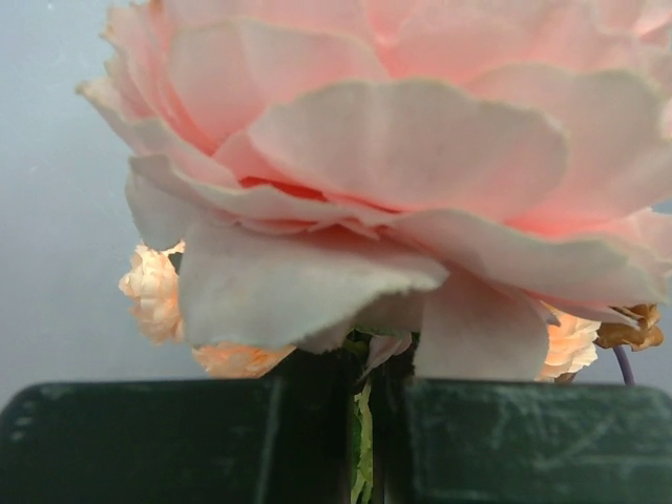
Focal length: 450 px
Comparing the point at x=131, y=36 and the point at x=55, y=375, the more distant object is the point at x=55, y=375.
From where the picture was taken, the point at x=647, y=292 is about 69 mm away.
For the point at x=61, y=60 versus the point at x=624, y=23, the deeper object is the point at x=61, y=60.
Relative to the camera, the point at x=402, y=57 sits at a depth of 62 mm.
By my estimate, the point at x=496, y=278 is 72 mm from the camera.
